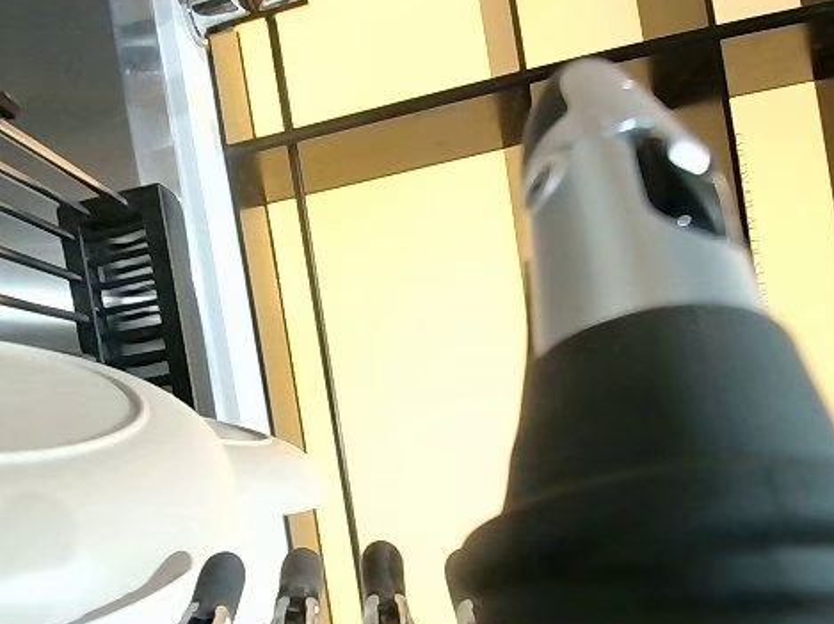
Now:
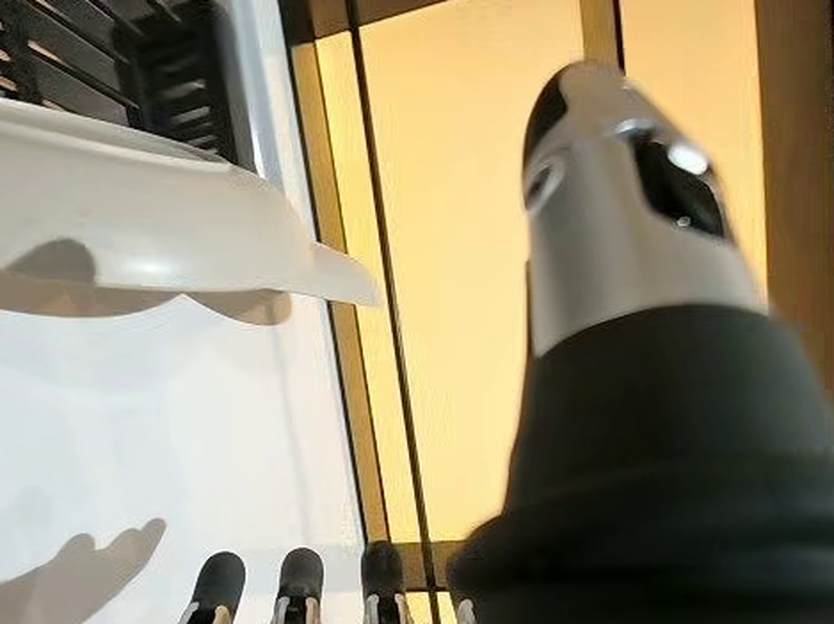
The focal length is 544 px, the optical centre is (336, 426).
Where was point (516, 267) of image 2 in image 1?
[464, 412]
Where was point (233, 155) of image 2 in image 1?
[177, 326]
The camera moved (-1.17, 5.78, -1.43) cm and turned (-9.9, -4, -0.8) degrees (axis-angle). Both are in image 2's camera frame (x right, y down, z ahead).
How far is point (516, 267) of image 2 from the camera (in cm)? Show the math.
Match in image 1: (464, 412)
Lens distortion: small
Corrected for the turn = (464, 412) rotated by (9.9, 4, 0.8) degrees = (509, 317)
Disparity in y = 317 - 267 = 50 px
Pixels from centre = 317 - 426 = -109 px
Depth = (focal length · move down - pixels from centre · move ahead) / disparity = (544 · 5.78 - (-109) · (-1.43)) / 50 = (3144.32 - 155.87) / 50 = 2988.45 / 50 = 59.8 cm
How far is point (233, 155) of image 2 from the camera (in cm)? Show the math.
Match in image 1: (177, 326)
Lens distortion: small
Corrected for the turn = (177, 326) rotated by (9.9, 4, 0.8) degrees = (213, 225)
Disparity in y = 225 - 155 = 70 px
Pixels from centre = 225 - 426 = -201 px
Depth = (focal length · move down - pixels from centre · move ahead) / disparity = (544 · 5.78 - (-201) · (-1.43)) / 70 = (3144.32 - 287.43) / 70 = 2856.89 / 70 = 40.8 cm
